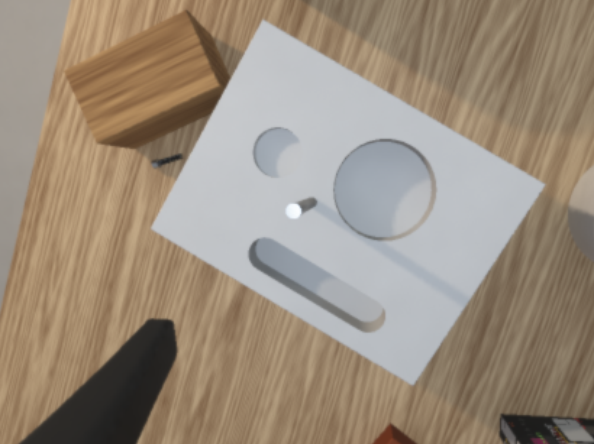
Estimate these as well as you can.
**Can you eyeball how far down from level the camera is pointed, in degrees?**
81 degrees.

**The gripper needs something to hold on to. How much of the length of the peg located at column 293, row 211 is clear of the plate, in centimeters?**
7.0 centimeters.

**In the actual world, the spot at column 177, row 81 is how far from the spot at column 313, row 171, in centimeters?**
9.1 centimeters.

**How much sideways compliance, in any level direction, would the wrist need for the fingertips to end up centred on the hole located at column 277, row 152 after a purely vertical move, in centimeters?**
7.2 centimeters.

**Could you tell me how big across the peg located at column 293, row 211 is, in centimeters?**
0.5 centimeters.

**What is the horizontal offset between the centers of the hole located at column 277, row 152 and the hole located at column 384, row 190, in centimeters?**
5.8 centimeters.

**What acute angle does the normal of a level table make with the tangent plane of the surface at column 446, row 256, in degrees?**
90 degrees.

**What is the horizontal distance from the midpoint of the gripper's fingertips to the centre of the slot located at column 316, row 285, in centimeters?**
3.4 centimeters.

